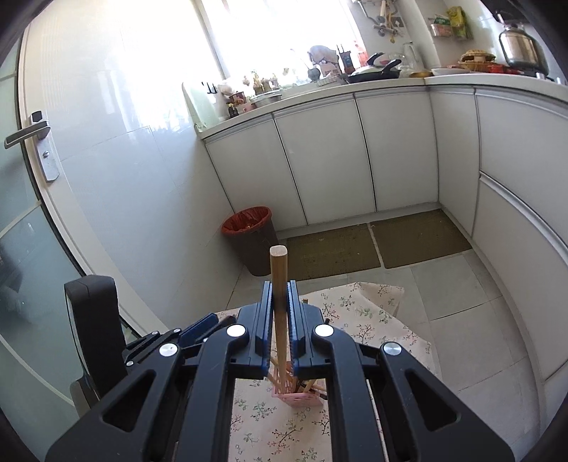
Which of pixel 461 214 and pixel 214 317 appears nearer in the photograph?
pixel 214 317

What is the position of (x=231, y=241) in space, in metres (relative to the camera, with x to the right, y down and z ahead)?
(-0.241, 0.033, 1.063)

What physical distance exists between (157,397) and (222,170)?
3.942 ft

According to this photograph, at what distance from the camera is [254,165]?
109.8 cm

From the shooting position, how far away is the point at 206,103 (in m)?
1.09

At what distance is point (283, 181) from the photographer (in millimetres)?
1127

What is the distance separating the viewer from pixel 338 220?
1232 millimetres

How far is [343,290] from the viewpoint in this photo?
0.55 m

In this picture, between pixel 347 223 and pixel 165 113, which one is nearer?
pixel 165 113

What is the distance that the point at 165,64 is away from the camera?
0.75 metres

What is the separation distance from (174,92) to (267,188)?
0.73 metres

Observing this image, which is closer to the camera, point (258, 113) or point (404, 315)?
point (404, 315)

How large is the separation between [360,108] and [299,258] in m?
0.83

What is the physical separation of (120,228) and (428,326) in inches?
42.34

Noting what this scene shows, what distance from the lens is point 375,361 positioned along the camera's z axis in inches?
2.43

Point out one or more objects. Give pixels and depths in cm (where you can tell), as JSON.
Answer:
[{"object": "basket", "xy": [298, 396], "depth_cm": 28.2}, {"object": "metal handle", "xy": [26, 134]}]

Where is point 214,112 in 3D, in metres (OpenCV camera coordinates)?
(-0.408, -0.764, 1.166)

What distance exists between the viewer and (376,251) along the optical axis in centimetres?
101.5
